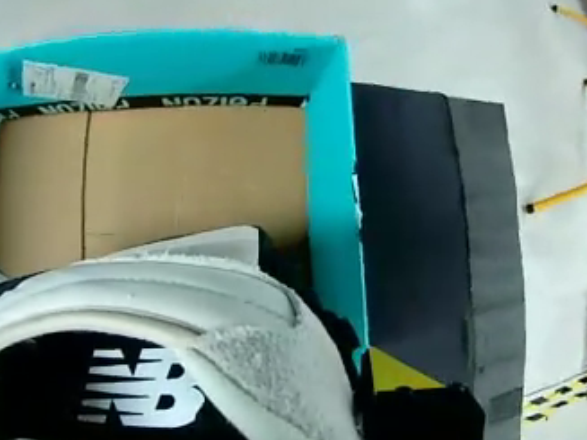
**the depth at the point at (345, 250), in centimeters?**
Approx. 28.3 centimeters.

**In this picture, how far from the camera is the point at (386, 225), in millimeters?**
Approx. 427 millimeters.

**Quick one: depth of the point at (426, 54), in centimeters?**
Approx. 133.4 centimeters.

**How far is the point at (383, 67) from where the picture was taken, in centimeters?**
Approx. 129.8 centimeters.

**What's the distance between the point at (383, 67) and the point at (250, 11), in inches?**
Approx. 21.4 inches.

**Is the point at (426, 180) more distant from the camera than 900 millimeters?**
Nope.

